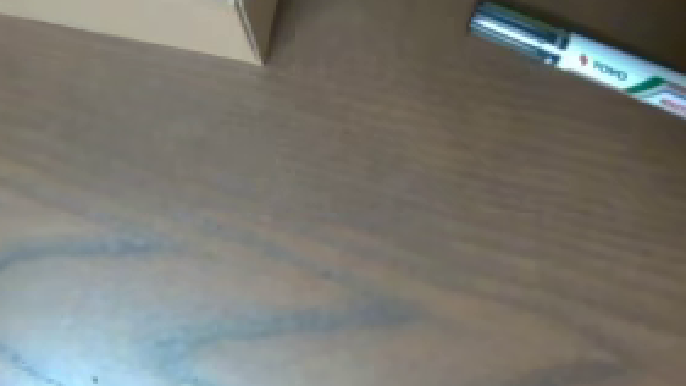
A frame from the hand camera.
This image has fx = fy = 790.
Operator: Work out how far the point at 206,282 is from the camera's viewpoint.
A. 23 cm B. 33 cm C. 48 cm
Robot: B
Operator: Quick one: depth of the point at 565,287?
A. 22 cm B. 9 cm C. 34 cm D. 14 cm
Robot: C
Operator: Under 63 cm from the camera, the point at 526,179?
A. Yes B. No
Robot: A
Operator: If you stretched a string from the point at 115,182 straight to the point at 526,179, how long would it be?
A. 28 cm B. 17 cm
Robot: B
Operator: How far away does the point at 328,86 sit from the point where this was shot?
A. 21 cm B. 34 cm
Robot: B
